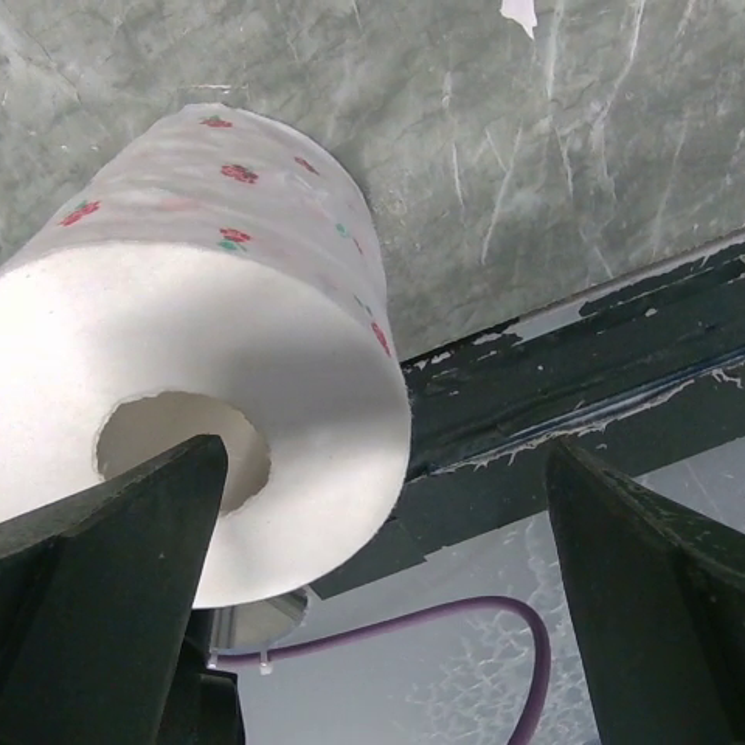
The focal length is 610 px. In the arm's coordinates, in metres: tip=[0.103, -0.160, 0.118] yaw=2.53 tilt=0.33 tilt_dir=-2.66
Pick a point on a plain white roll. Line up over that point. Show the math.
Plain white roll: at (210, 301)
Going straight down, the gripper lands at: (411, 453)
Error right in the picture ≈ -0.039 m
Error up in the picture ≈ 0.046 m
Picture right, in the arm's axes = (cos(yaw), sin(yaw)) = (cos(2.53), sin(2.53)) = (-0.819, 0.574)
Picture up, in the arm's axes = (-sin(yaw), cos(yaw)) = (-0.574, -0.819)
Move = error right × picture right + error up × picture up = -0.039 × (-0.819, 0.574) + 0.046 × (-0.574, -0.819) = (0.006, -0.060) m
New position = tip + move = (0.103, -0.160) + (0.006, -0.060) = (0.109, -0.220) m
Length of the move = √(0.006² + (-0.060)²) = 0.060 m
Lined up already (within 0.02 m)? 0.060 ≥ 0.02, so no
